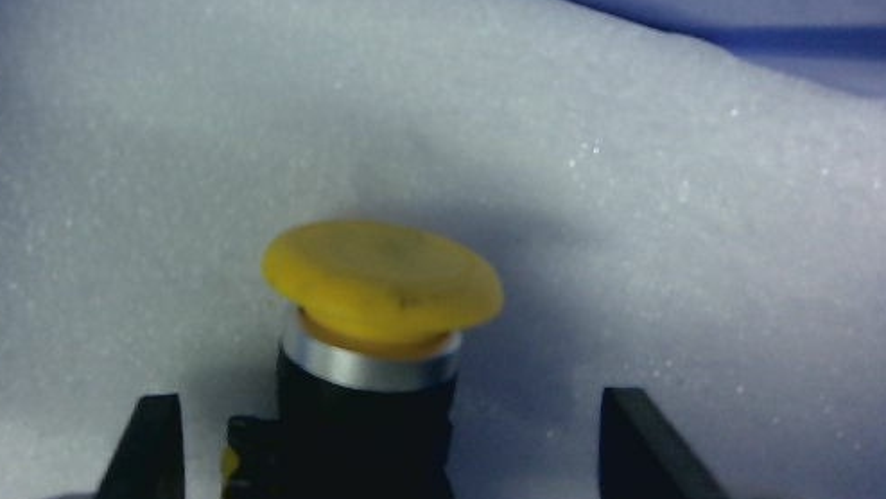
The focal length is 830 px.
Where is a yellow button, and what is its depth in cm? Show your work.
Position in the image: (379, 284)
Opposite edges: (271, 286), (499, 286)
Size in the image = 499 - 271 = 228 px
True size: about 3.6 cm
Depth = focal length * true size / size in the image = 830 * 3.6 / 228 = 13.1 cm
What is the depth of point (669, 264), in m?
0.16
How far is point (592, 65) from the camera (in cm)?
15.7
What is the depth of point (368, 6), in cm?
15.1
